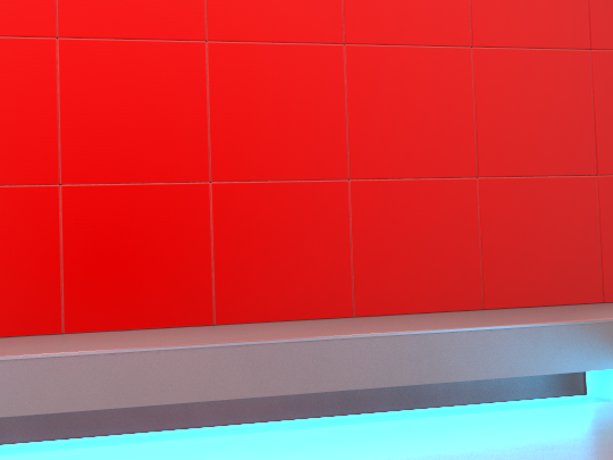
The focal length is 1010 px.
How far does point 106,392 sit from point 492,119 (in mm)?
1836

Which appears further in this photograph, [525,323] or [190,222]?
[190,222]

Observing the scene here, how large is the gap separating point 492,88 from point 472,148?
0.81ft

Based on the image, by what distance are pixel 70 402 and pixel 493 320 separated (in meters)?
1.30

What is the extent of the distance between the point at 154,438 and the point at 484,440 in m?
0.90

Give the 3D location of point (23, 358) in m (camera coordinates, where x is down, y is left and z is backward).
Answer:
(0.33, 0.72, -2.67)

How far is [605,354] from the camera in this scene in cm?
298

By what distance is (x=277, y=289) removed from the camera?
3608 mm

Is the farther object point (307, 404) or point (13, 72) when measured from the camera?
point (13, 72)

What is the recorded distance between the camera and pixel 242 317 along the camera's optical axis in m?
3.58

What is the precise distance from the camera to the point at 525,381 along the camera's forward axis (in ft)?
10.3

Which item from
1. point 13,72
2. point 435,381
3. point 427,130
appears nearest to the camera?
point 435,381

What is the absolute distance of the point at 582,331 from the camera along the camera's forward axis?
2968mm

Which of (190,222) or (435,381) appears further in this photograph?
(190,222)

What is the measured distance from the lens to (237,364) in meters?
2.77

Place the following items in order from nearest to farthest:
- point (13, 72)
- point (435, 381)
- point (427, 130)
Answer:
point (435, 381) → point (13, 72) → point (427, 130)

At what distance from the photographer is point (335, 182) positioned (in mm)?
3660

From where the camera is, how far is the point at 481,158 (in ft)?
12.4

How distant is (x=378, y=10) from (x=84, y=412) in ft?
5.87

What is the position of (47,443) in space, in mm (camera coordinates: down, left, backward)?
(575, 695, -2822)

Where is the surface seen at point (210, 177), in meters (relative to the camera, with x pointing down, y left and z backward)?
(-0.18, 0.33, -3.58)

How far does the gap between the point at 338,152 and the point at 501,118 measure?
2.14ft

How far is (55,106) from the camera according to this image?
349 centimetres
